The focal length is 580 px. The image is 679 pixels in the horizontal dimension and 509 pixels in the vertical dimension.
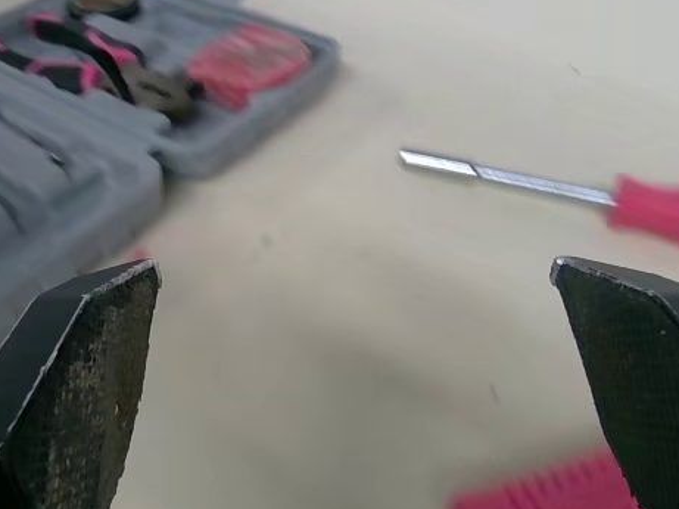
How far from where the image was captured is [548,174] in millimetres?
255

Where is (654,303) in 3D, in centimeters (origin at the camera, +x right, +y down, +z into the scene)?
(4.0, 0.6, 7.7)

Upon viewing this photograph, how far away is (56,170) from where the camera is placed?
23.4cm

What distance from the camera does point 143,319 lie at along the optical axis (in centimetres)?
9.3

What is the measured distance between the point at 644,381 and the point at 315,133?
8.61 inches

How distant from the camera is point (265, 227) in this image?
0.757ft

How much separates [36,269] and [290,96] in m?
0.14

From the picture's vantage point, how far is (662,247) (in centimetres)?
22.5

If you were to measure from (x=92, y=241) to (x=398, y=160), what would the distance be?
135 millimetres

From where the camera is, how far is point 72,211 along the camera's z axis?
22.5 centimetres

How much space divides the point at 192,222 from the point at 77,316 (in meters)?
0.17

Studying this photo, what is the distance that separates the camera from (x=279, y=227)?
0.23 metres

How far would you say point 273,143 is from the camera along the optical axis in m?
0.27

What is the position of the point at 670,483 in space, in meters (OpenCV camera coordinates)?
(0.041, 0.028, 0.074)

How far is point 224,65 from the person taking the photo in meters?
0.28

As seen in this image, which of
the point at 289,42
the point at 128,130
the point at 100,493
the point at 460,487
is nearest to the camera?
the point at 100,493

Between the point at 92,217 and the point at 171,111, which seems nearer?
the point at 92,217

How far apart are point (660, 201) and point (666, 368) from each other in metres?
0.17

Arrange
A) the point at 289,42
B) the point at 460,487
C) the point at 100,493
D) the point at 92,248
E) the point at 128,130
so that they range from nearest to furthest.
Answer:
the point at 100,493
the point at 460,487
the point at 92,248
the point at 128,130
the point at 289,42

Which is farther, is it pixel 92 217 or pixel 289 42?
pixel 289 42

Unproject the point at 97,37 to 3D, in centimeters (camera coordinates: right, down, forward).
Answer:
(-13.4, -12.0, 30.8)

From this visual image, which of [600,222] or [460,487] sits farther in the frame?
[600,222]

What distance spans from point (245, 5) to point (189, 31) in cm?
6.2
